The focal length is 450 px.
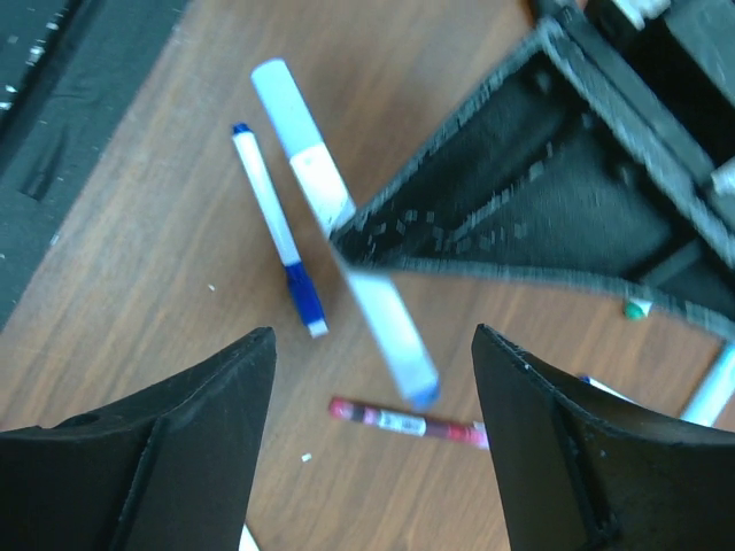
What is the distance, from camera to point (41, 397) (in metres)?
0.21

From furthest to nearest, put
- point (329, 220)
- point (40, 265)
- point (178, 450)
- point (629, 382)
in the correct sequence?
point (629, 382), point (40, 265), point (329, 220), point (178, 450)

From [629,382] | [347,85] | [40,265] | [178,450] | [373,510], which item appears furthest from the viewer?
[629,382]

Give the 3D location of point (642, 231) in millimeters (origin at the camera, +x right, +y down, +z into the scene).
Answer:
(66, -13, 111)

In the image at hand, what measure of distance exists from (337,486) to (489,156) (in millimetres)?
221

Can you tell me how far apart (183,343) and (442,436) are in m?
0.16

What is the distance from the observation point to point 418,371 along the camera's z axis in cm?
14.8

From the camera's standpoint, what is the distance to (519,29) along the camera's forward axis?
10.29 inches

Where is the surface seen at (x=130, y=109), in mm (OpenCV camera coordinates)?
(-112, -79, 204)

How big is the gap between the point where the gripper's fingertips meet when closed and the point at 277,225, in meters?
0.10

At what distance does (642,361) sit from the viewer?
0.34 m

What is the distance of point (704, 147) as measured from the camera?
106mm

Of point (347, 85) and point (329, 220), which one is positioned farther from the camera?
point (347, 85)

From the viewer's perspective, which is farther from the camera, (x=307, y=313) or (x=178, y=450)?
(x=307, y=313)

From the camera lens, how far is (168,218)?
21.6 centimetres

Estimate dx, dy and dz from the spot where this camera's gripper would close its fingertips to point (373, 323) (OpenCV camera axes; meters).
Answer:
(0.000, -0.005, -0.001)

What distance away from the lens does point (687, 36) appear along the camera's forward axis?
0.287 feet

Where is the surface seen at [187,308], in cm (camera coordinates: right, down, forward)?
(-9.4, 1.3, 22.5)

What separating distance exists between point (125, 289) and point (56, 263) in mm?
31

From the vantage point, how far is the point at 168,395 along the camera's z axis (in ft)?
0.29

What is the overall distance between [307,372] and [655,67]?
206 mm

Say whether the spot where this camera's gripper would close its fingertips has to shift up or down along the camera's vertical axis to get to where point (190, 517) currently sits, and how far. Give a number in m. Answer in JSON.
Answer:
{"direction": "down", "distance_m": 0.025}

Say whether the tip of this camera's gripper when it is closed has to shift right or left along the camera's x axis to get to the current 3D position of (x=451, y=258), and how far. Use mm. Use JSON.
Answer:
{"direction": "right", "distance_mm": 23}

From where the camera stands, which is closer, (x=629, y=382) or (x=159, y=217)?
(x=159, y=217)

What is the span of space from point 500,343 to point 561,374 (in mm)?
25

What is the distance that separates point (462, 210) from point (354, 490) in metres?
0.21

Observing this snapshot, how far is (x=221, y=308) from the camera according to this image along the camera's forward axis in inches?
9.07
